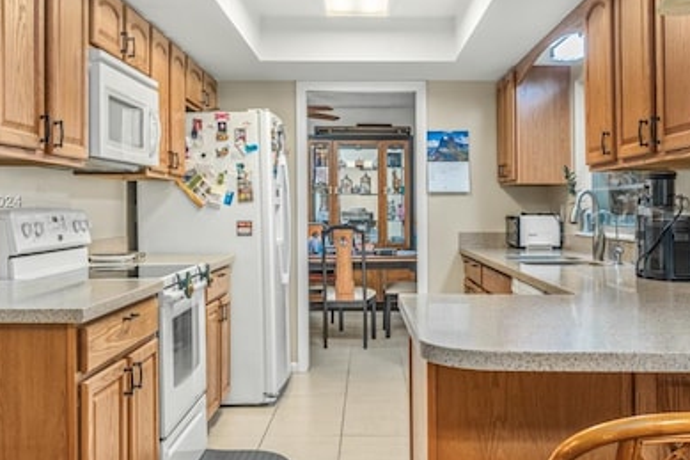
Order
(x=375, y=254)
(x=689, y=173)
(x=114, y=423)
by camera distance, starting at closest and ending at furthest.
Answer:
(x=114, y=423), (x=689, y=173), (x=375, y=254)

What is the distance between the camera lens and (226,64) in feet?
13.6

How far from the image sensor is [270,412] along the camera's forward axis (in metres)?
3.71

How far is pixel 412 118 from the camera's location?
746 cm

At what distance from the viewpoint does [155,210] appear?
3869 mm

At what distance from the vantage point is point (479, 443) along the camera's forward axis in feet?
4.74

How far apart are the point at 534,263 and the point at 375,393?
129 centimetres

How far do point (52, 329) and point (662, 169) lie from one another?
7.73ft

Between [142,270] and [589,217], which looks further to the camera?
[589,217]

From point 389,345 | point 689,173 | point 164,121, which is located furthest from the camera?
point 389,345

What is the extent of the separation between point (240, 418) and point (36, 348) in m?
1.97

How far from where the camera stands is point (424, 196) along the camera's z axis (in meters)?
4.70

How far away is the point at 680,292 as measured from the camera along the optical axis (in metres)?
2.12

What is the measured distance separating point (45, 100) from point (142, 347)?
94cm

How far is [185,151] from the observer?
150 inches

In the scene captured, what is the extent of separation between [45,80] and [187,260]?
4.60 feet

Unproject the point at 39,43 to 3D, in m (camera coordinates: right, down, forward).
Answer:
(-1.05, -0.64, 2.18)

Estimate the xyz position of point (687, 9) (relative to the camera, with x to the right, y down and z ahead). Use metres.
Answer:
(0.84, -0.54, 1.52)

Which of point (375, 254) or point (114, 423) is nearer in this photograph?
point (114, 423)

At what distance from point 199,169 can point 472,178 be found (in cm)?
203

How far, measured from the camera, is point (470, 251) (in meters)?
4.36

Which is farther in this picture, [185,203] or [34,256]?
[185,203]

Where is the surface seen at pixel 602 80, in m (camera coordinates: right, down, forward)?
(1.09, -0.63, 2.63)
